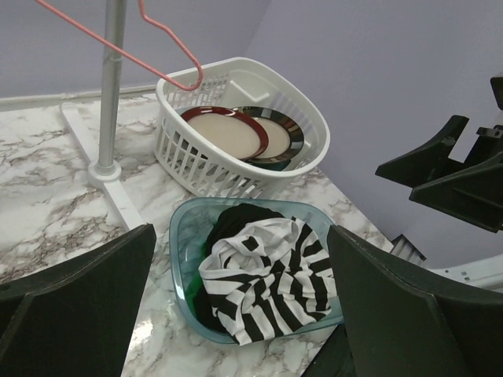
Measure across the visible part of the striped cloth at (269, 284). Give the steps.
True size ≈ 17.4 cm
Opposite edges: (250, 223), (286, 334)
Size in the image = √((286 - 250)² + (334 - 223)²) = 117 px
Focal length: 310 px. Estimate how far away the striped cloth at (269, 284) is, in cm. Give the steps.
Depth = focal length × true size / size in the image = 310 × 17.4 / 117 = 46.1 cm
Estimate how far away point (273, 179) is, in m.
0.569
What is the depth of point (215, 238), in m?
0.512
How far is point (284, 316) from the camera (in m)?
0.463
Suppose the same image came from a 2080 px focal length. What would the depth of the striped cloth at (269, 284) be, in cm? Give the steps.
Depth = focal length × true size / size in the image = 2080 × 17.4 / 117 = 309.3 cm
